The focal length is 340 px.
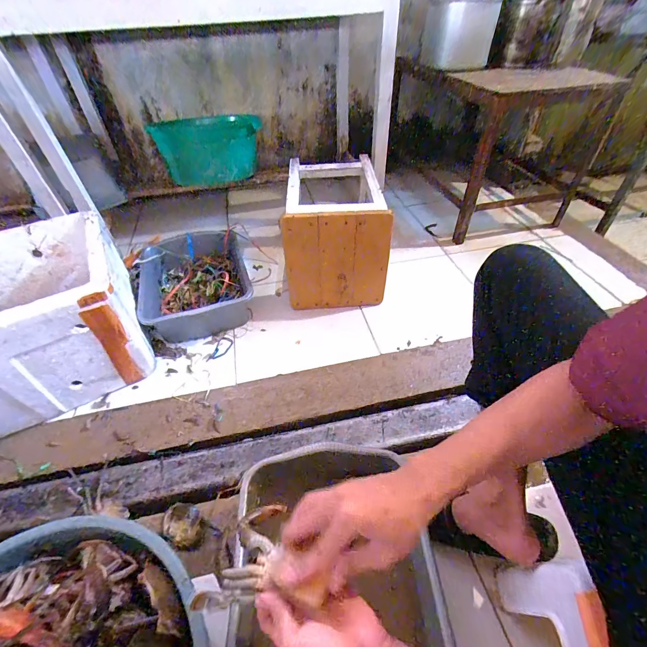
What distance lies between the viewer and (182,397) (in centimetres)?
83.9

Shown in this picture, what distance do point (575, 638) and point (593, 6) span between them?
5.755 feet

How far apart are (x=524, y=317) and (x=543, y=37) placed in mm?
1179

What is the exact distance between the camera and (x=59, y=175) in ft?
3.29

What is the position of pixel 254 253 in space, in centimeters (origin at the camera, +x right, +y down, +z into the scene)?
(-24.4, -25.0, 119.9)

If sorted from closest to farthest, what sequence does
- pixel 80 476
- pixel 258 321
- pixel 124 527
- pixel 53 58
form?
1. pixel 124 527
2. pixel 80 476
3. pixel 258 321
4. pixel 53 58

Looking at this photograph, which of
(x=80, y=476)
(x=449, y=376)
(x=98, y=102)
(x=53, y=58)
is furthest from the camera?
(x=98, y=102)

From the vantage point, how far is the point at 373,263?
36.49 inches

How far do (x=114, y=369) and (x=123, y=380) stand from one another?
0.05 meters

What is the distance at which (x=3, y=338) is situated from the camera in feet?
2.05

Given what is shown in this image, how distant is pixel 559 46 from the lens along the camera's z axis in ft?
3.70

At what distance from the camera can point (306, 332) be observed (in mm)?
950

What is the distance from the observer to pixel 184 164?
124.1 cm

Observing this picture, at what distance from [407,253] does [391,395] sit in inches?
22.38

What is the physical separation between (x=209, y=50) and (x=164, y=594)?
1.45 m

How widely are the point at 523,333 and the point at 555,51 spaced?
120.7 centimetres

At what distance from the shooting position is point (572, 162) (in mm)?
1479

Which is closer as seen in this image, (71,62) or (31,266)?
(31,266)

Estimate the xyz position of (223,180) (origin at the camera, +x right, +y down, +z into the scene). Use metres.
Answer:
(-0.374, -0.531, 1.257)

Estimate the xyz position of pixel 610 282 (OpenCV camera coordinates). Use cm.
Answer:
(91.1, -12.9, 107.1)

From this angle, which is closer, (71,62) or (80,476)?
(80,476)

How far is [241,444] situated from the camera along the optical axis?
2.480 ft

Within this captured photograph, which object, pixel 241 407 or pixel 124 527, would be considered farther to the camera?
pixel 241 407
